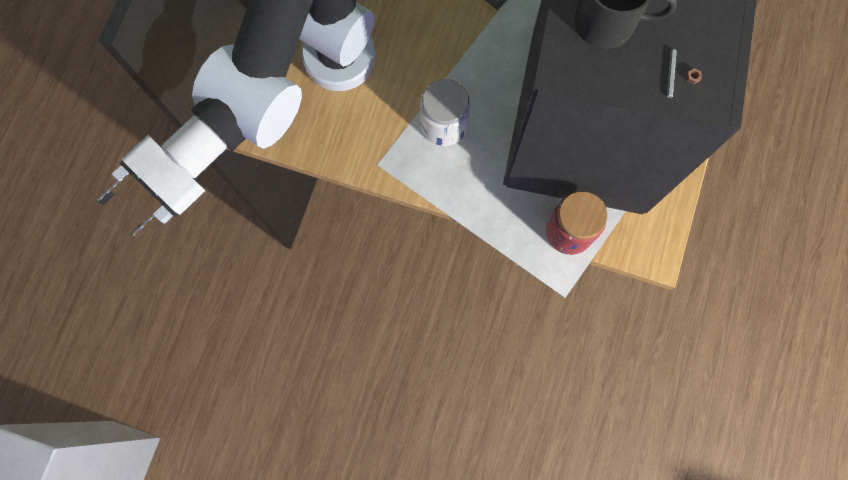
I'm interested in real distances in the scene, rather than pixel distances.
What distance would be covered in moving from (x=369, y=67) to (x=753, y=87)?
155.1 cm

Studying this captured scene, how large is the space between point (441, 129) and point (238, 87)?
0.385 m

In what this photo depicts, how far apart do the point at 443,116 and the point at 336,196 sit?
3.616 feet

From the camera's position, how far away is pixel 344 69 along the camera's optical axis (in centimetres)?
133.5

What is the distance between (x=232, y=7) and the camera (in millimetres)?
1316

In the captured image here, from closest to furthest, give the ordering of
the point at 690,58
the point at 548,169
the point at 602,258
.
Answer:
the point at 690,58, the point at 548,169, the point at 602,258

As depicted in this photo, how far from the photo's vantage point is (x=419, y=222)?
226.7 cm

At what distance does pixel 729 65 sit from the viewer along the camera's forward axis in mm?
928

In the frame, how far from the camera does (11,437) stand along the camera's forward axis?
154.0cm

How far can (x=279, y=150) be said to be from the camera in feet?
4.392

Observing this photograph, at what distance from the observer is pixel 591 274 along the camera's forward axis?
2.225 meters

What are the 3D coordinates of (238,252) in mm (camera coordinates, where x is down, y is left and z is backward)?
(38, 569, -2251)

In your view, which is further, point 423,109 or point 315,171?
point 315,171

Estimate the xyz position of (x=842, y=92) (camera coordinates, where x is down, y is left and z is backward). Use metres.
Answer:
(-0.473, -1.341, -2.350)

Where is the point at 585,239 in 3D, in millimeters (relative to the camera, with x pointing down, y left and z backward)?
(-1, -261, -1186)

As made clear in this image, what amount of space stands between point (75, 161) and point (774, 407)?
225.5 centimetres

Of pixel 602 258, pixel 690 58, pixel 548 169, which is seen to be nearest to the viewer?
pixel 690 58

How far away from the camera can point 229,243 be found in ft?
7.406

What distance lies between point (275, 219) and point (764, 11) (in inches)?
68.14

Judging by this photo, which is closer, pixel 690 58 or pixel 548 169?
pixel 690 58

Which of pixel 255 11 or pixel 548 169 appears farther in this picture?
pixel 548 169

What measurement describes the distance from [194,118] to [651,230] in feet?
2.590

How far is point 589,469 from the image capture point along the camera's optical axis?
6.883 ft
